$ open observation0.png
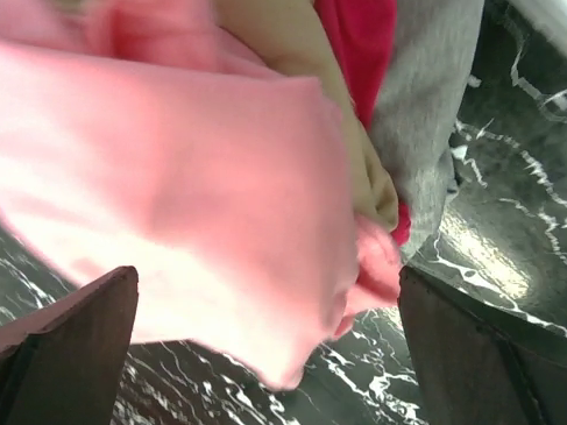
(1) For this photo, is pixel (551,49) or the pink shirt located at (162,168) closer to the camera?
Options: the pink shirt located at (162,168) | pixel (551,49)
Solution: the pink shirt located at (162,168)
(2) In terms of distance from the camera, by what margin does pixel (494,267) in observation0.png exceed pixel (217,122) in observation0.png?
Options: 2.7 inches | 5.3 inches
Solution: 5.3 inches
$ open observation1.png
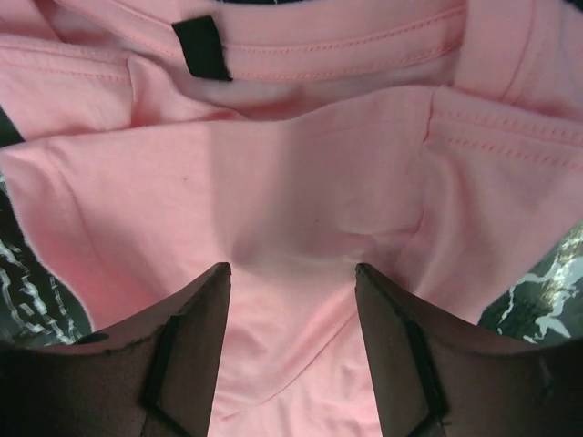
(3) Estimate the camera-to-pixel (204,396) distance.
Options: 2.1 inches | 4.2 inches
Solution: 4.2 inches
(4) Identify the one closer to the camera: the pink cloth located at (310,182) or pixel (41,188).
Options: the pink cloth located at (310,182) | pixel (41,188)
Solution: the pink cloth located at (310,182)
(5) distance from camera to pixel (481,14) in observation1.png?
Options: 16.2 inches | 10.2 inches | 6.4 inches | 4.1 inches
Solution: 4.1 inches
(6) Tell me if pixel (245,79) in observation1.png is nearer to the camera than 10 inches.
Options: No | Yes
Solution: Yes
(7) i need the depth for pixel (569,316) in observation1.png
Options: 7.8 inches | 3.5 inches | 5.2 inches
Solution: 5.2 inches
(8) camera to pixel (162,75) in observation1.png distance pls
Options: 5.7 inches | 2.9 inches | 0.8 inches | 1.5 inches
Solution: 5.7 inches
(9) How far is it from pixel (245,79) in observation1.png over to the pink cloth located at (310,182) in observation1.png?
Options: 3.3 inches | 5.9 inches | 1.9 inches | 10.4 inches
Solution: 1.9 inches
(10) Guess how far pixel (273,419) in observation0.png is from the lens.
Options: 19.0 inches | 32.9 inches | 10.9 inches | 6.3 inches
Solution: 19.0 inches
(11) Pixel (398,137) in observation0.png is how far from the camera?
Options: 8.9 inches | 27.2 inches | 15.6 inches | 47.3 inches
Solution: 8.9 inches
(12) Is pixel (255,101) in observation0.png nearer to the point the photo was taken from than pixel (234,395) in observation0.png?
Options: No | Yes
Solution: Yes
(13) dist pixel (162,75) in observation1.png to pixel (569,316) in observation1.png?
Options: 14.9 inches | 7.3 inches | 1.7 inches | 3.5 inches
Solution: 7.3 inches
